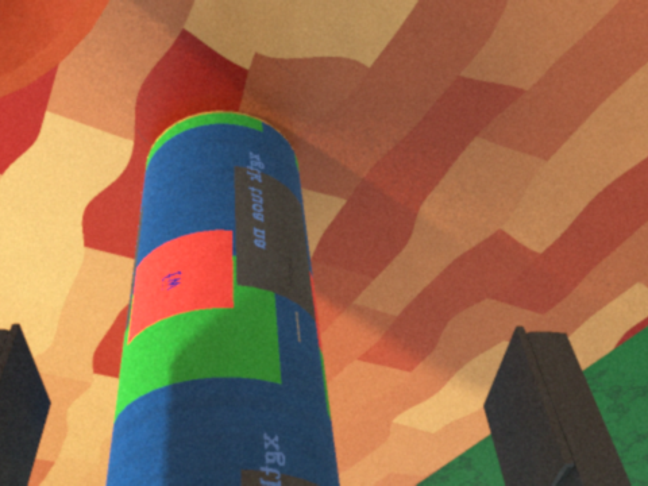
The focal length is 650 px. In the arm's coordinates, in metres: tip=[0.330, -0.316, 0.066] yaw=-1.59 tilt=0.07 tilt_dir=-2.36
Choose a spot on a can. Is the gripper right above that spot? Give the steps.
Can: at (222, 319)
Going straight down, the gripper lands at: (246, 16)
Gap right in the picture ≈ -0.008 m
Gap up in the picture ≈ -0.030 m
Picture right, in the arm's axes = (cos(yaw), sin(yaw)) = (cos(-1.59), sin(-1.59)) = (-0.019, -1.000)
Picture up, in the arm's axes = (-sin(yaw), cos(yaw)) = (1.000, -0.019)
Move = gap right · picture right + gap up · picture up = -0.008 · (-0.019, -1.000) + (-0.030) · (1.000, -0.019) = (-0.030, 0.009) m
Goal = tip + move = (0.330, -0.316) + (-0.030, 0.009) = (0.300, -0.307) m
Length of the move = √((-0.030)² + 0.009²) = 0.031 m
Lined up (within 0.02 m)? 0.031 ≥ 0.02, so no
